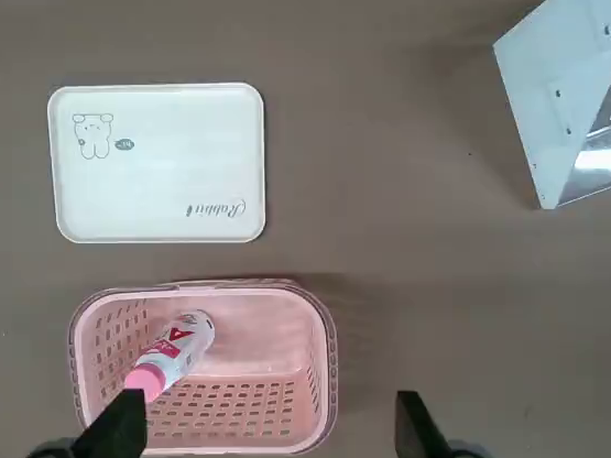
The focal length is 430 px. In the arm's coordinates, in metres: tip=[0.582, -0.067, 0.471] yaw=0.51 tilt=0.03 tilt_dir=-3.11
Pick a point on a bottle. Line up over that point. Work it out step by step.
Bottle: pixel (167, 361)
Spot straight below the gripper: (303, 256)
Offset right in the picture ≈ -0.149 m
Offset up in the picture ≈ -0.100 m
Picture right, in the arm's axes = (cos(yaw), sin(yaw)) = (cos(0.51), sin(0.51)) = (0.873, 0.488)
Picture up, in the arm's axes = (-sin(yaw), cos(yaw)) = (-0.488, 0.873)
Move = offset right × picture right + offset up × picture up = -0.149 × (0.873, 0.488) + (-0.100) × (-0.488, 0.873) = (-0.081, -0.160) m
New position = tip + move = (0.582, -0.067) + (-0.081, -0.160) = (0.501, -0.227) m
Distance to move = √((-0.081)² + (-0.160)²) = 0.179 m
Lined up before the move (within 0.02 m)? 0.179 ≥ 0.02, so no
